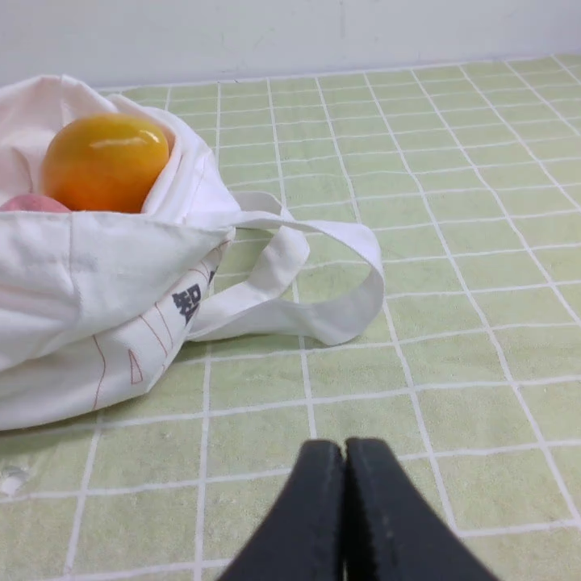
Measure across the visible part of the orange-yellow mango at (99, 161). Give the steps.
Physical span ~ 6.1 cm
Endpoints: (44, 158), (166, 165)
Span in the image = sqrt((166 - 44)**2 + (165 - 158)**2) = 122 px
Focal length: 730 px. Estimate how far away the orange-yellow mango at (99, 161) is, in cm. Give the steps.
Depth = focal length * physical span / span in the image = 730 * 6.1 / 122 = 36.5 cm
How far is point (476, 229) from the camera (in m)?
0.471
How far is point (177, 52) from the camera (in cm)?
73.2
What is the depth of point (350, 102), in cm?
67.0
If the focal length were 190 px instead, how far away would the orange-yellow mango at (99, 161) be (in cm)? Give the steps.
Depth = focal length * physical span / span in the image = 190 * 6.1 / 122 = 9.5 cm
